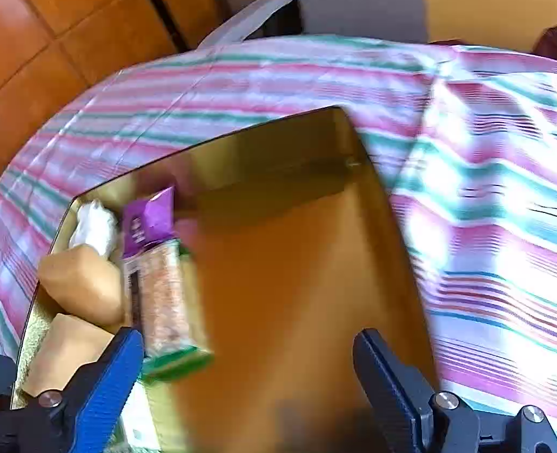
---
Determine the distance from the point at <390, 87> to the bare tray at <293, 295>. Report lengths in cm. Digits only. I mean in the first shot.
25.2
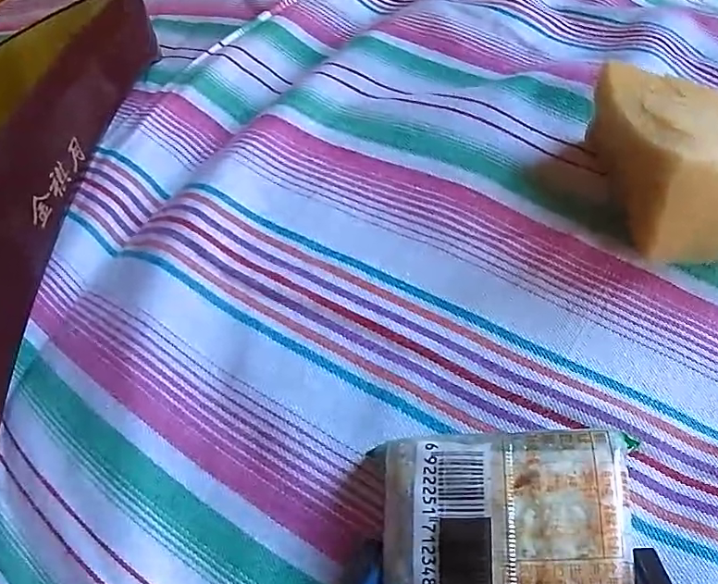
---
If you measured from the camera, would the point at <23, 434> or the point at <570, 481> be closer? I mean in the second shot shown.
point at <570, 481>
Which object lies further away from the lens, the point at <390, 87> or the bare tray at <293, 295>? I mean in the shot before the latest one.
point at <390, 87>
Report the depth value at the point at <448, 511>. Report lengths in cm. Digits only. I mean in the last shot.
10.1
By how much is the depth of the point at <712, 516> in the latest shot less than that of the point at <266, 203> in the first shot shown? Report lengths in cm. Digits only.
16.8
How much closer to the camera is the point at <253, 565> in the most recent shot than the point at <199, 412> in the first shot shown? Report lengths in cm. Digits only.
5.0
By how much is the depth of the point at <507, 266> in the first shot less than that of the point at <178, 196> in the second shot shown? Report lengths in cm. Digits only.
4.9
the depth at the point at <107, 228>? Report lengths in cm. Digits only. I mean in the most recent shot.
23.2
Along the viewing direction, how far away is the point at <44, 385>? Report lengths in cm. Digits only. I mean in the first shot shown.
16.6
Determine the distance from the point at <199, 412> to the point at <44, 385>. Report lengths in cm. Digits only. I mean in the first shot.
11.1
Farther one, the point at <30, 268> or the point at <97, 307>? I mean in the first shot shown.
point at <30, 268>
